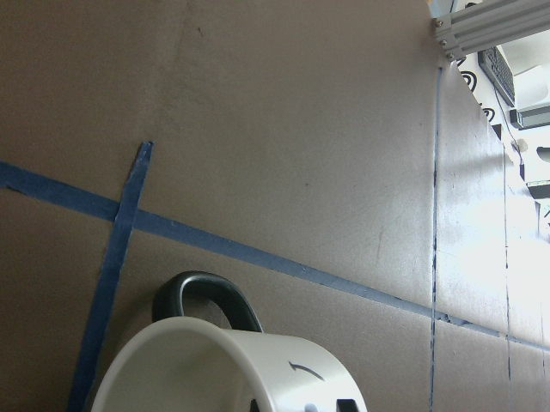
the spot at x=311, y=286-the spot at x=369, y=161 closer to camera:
spot at x=311, y=286
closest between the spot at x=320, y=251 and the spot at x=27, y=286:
spot at x=27, y=286
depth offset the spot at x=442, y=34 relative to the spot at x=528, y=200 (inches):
-17.1
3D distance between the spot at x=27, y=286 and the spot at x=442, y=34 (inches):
22.6
